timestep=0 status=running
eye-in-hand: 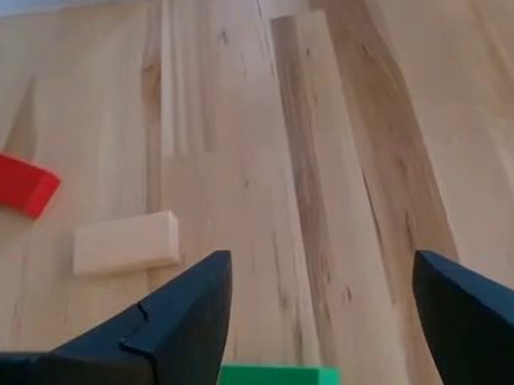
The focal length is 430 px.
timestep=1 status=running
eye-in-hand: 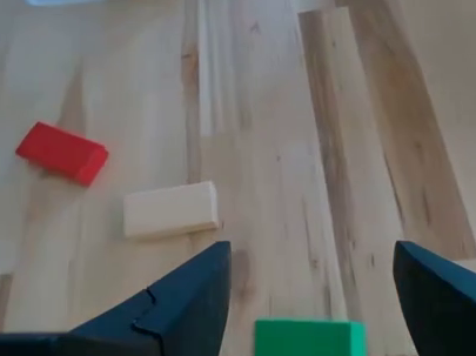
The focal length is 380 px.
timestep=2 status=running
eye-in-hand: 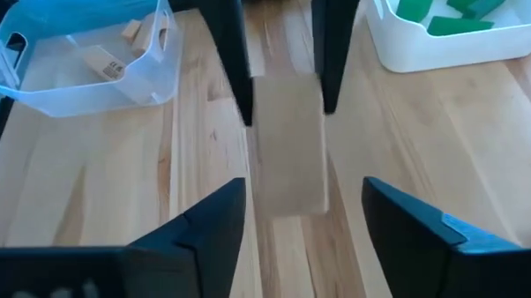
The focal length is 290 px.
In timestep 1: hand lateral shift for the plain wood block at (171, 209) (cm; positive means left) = +8.5
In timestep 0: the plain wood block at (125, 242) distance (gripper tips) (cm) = 18.2
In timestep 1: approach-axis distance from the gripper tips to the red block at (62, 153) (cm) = 17.5
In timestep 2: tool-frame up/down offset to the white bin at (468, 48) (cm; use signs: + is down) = -4.0
